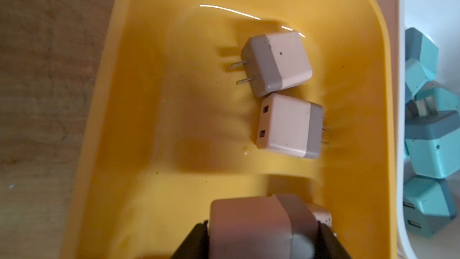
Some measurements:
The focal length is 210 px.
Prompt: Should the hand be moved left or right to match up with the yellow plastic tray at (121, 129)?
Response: left

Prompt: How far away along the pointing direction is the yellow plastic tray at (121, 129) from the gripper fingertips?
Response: 25 millimetres

